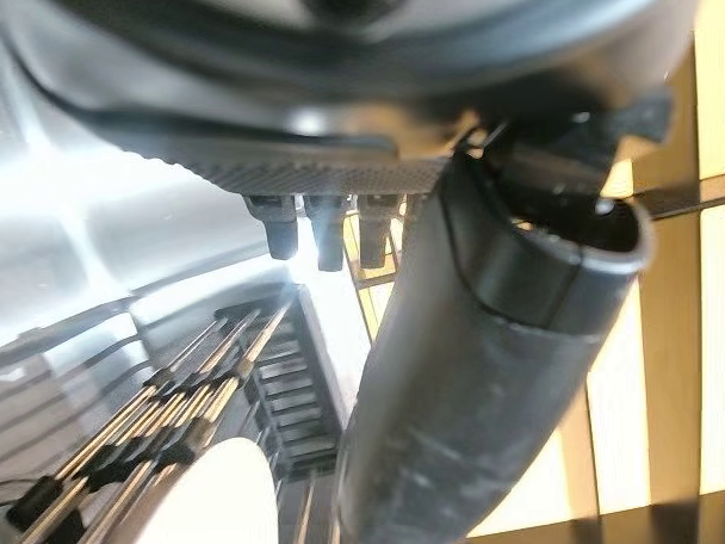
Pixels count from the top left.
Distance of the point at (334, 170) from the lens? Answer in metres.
0.078
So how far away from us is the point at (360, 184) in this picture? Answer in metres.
0.084
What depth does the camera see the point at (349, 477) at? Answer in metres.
0.080
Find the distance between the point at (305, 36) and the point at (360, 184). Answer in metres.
0.041
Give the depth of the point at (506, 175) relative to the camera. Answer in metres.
0.053
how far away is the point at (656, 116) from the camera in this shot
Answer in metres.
0.052
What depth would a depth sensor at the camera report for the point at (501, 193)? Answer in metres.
0.052
